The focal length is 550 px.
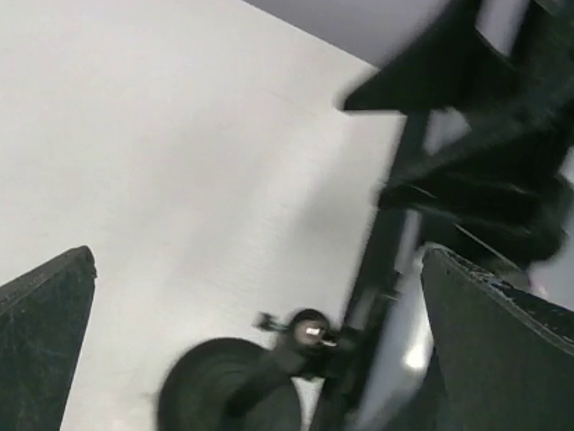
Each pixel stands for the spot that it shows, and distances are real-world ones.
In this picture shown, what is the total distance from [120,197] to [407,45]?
0.936 feet

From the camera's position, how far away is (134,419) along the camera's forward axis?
390mm

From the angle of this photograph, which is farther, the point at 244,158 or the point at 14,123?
the point at 244,158

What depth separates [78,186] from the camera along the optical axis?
476 millimetres

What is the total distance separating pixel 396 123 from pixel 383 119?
17 millimetres

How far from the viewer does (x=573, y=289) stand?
59.9 centimetres

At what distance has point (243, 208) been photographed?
20.47 inches

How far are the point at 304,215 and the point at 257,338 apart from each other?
0.452ft

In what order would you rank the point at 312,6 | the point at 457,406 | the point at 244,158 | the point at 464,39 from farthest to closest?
the point at 312,6, the point at 244,158, the point at 464,39, the point at 457,406

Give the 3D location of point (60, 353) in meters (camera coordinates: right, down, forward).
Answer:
(-0.051, 0.031, 0.123)

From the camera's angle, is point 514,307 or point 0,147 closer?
point 514,307

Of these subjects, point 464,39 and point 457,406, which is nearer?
point 457,406

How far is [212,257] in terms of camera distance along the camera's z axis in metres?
0.48

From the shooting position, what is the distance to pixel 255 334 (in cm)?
45.6

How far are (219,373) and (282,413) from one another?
5.6cm

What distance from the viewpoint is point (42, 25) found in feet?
1.85

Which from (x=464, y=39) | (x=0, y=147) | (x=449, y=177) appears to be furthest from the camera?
(x=0, y=147)

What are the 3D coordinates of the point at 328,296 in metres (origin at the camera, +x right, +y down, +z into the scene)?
(0.036, 0.072, 0.498)

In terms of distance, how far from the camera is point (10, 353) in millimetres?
99

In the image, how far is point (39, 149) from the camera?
0.48 metres

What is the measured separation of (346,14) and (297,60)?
11.8cm

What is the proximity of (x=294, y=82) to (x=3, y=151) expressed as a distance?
326 millimetres

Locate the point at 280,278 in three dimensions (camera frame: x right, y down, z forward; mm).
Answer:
(-6, 56, 493)
